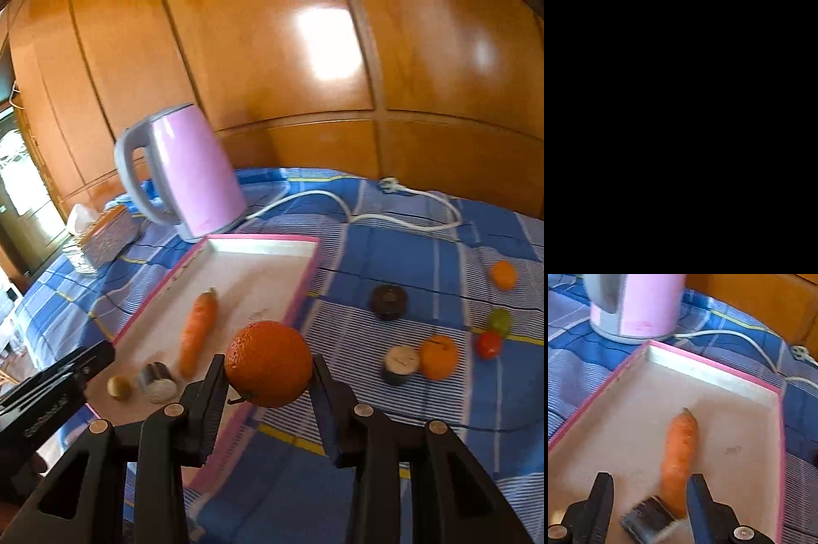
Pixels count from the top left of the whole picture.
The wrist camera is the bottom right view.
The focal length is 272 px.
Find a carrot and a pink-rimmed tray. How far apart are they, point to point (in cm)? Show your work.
Carrot: pixel (680, 455), depth ≈ 22.0 cm
Pink-rimmed tray: pixel (777, 455), depth ≈ 24.1 cm
Gap in the image plane ≈ 10.1 cm
Depth gap = 24.1 − 22.0 = 2.1 cm
Total distance = √(gap in the image plane² + depth gap²) = √(10.1² + 2.1²) = 10.3 cm
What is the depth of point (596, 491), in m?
0.11
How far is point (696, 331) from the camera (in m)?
0.46
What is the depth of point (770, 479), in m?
0.23
